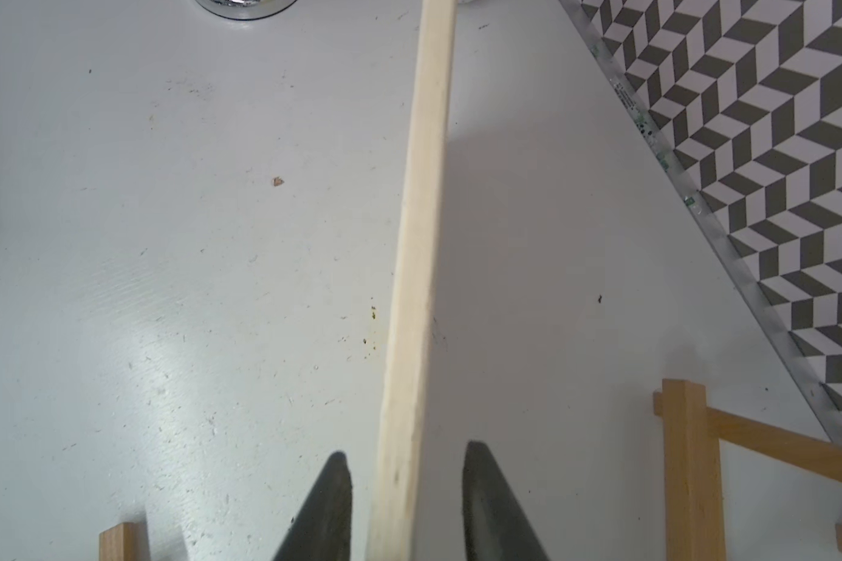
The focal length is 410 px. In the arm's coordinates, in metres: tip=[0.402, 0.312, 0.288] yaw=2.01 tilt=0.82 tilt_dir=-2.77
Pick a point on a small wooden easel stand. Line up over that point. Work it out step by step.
Small wooden easel stand: at (698, 426)
Going straight down, the gripper lands at: (373, 466)
Offset right in the picture ~ 0.274 m
Offset up in the picture ~ -0.005 m, after correcting for the viewing angle (in raw pixels, the point is above the landing spot)
Picture right, in the arm's axes = (cos(yaw), sin(yaw)) = (cos(2.01), sin(2.01)) = (-0.425, 0.905)
Picture up, in the arm's axes = (-sin(yaw), cos(yaw)) = (-0.905, -0.425)
Move = offset right * picture right + offset up * picture up = 0.274 * (-0.425, 0.905) + (-0.005) * (-0.905, -0.425) = (-0.112, 0.250) m
New position = tip + move = (0.402, 0.312) + (-0.112, 0.250) = (0.290, 0.562) m
Length of the move = sqrt((-0.112)**2 + 0.250**2) = 0.274 m
Lined up before moving (within 0.02 m)? 0.274 >= 0.02, so no
